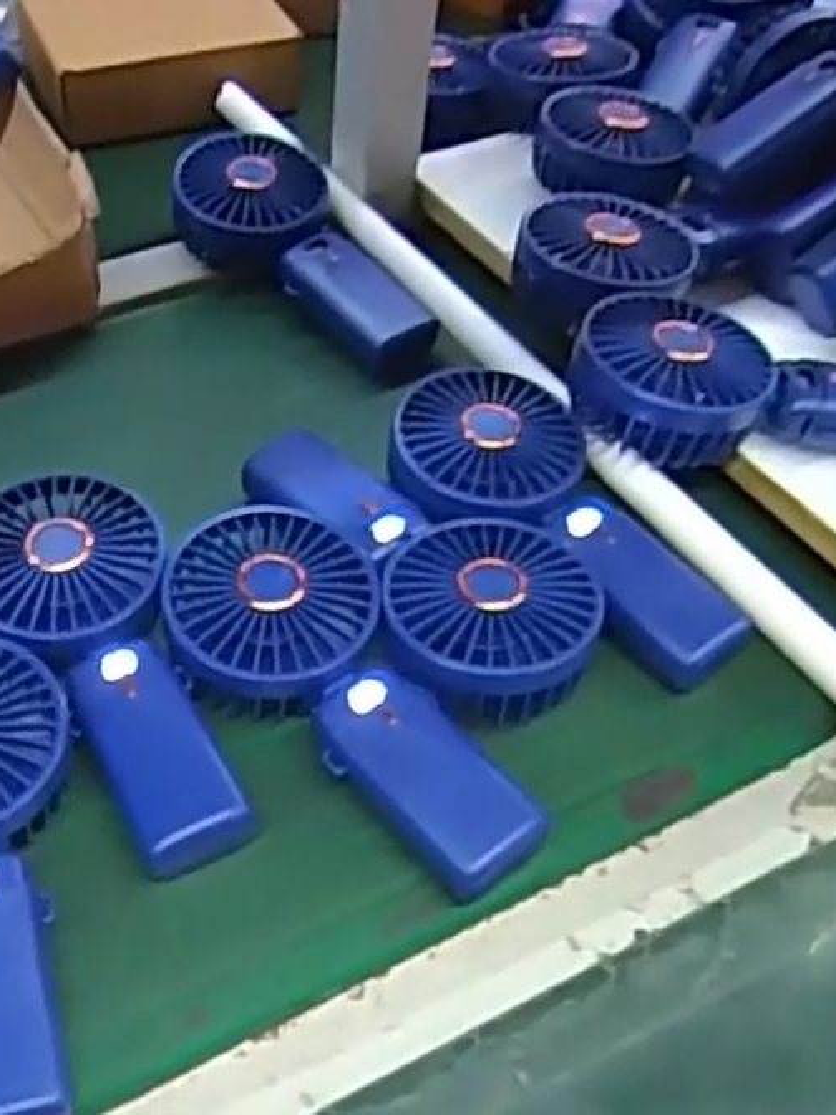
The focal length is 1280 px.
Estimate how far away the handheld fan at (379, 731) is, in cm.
50.3
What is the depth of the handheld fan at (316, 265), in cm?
71.3
